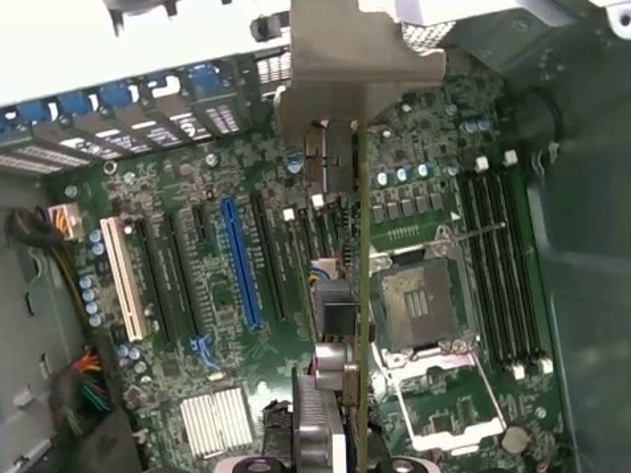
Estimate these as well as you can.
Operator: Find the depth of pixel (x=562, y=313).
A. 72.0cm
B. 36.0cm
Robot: B
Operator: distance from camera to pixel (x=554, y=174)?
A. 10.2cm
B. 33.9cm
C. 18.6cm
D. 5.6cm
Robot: B
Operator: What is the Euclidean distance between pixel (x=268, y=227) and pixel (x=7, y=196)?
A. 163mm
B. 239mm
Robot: A
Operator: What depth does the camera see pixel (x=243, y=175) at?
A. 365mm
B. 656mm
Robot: A
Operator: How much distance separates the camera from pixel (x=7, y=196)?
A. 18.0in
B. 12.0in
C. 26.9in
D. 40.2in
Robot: B
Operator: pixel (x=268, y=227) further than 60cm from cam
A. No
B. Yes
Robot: A
